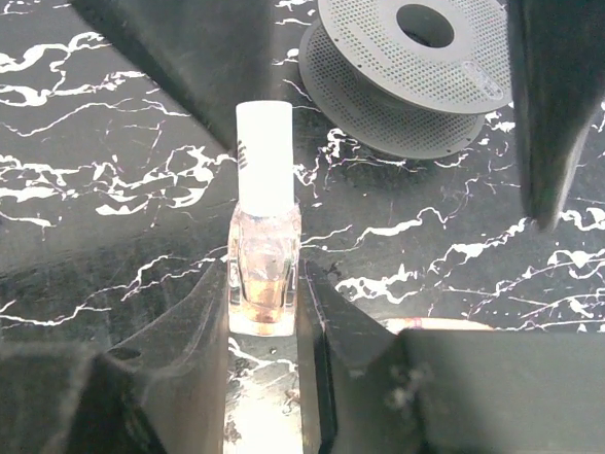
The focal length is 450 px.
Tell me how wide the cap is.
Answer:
1.5 cm
